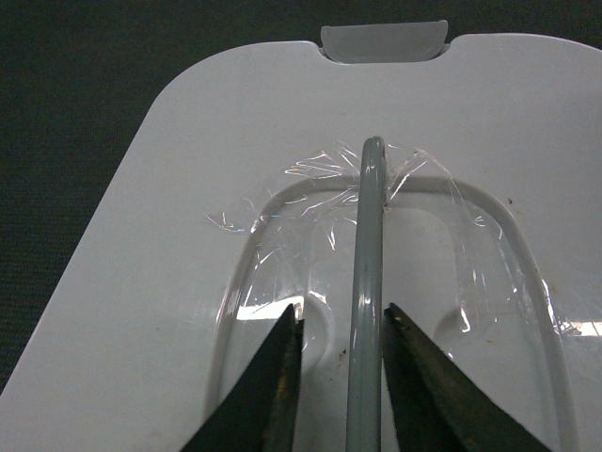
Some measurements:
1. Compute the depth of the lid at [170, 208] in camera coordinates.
The camera sees the lid at [170, 208] at a depth of 6.0 inches.
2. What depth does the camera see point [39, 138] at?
The estimated depth of point [39, 138] from the camera is 8.2 inches.
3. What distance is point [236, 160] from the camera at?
The range from the camera to point [236, 160] is 6.4 inches.
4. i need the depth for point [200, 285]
From the viewpoint of this photo, point [200, 285] is 5.1 inches away.
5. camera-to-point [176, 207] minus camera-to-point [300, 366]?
Depth-wise, point [176, 207] exceeds point [300, 366] by 2.7 inches.
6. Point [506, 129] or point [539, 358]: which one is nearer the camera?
Checking point [506, 129] against point [539, 358], the one with less depth is point [539, 358].
